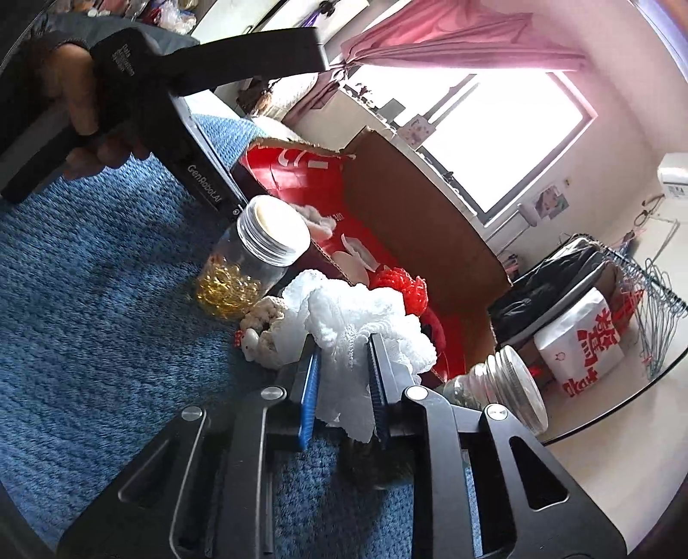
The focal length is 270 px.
Is the distance from the camera to the spot at pixel (561, 196) greater than the distance to the white knitted cloth at (356, 318)?
yes
What's the range from the camera to the spot at pixel (464, 68), in inches?
50.3 in
What's the depth of the spot at pixel (464, 174) in this frame, in inches?
65.1 in
Check if the spot at pixel (293, 317) is closer to camera than the spot at pixel (527, 224).
yes
Depth of the spot at pixel (283, 243) from the viewer, in inches?
5.1 in
Camera-to-spot at pixel (182, 260) range, in inches?
6.4 in
